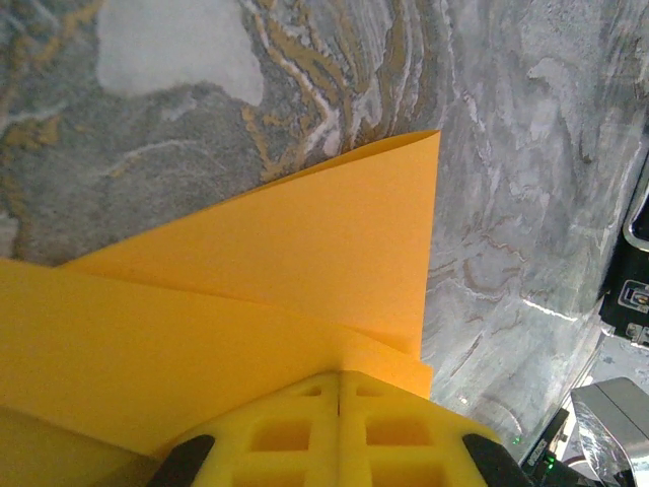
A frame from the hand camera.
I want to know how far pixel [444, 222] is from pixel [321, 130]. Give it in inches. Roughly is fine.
Roughly 2 inches
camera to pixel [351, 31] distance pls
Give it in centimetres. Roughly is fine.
Roughly 7 centimetres
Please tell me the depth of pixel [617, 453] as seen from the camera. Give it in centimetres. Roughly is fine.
Roughly 15 centimetres
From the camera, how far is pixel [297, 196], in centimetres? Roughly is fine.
Roughly 7 centimetres
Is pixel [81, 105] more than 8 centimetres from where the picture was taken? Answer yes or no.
No
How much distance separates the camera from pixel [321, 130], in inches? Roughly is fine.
Roughly 3 inches
